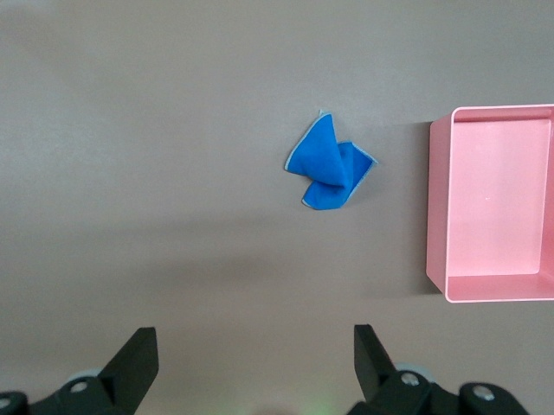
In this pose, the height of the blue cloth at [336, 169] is 0.084 metres.
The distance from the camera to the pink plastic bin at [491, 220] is 0.640 metres.
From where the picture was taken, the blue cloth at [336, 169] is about 0.557 metres away.
